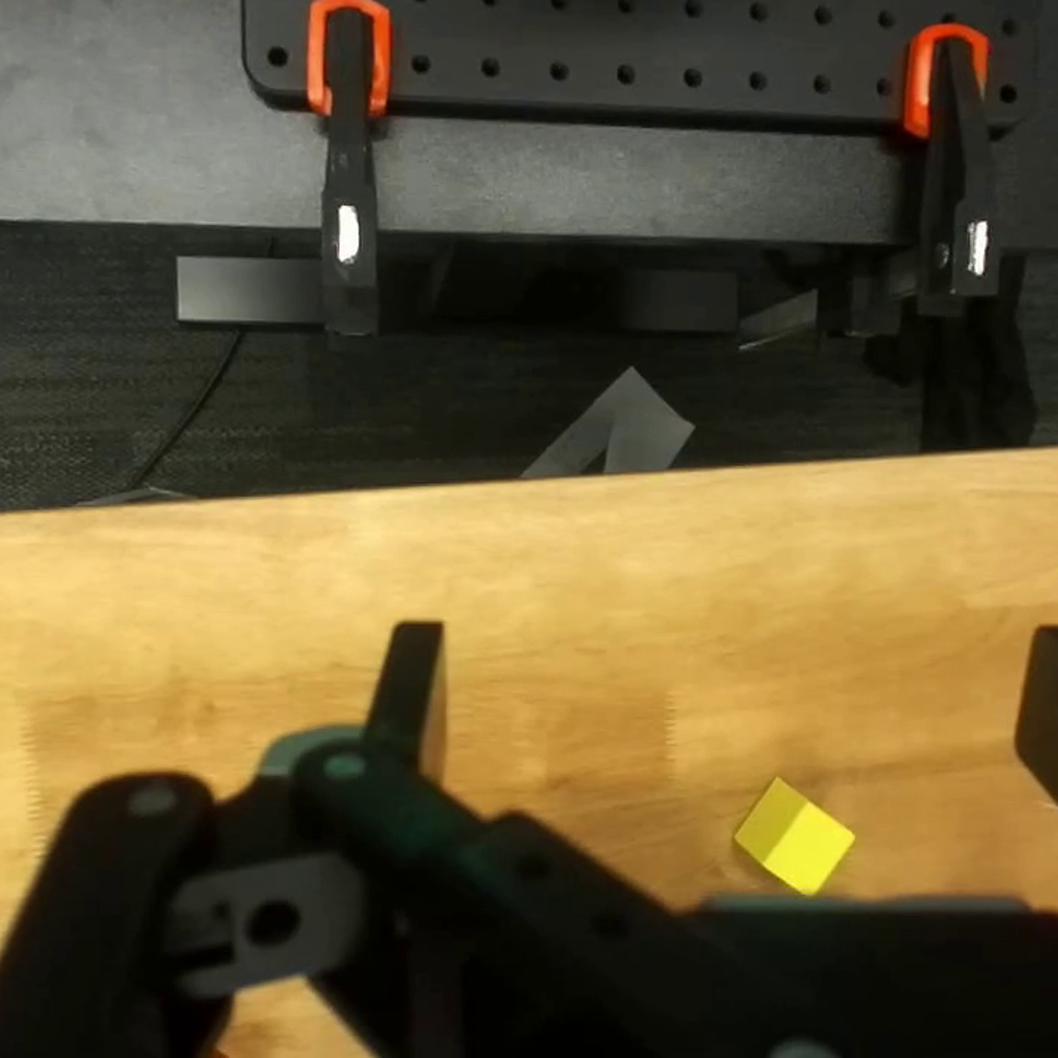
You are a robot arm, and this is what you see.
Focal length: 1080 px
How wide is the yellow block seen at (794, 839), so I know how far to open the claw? Roughly 4.1 centimetres.
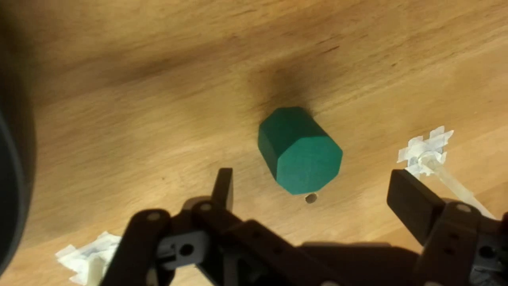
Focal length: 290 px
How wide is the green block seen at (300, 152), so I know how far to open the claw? Roughly 3.6 centimetres.
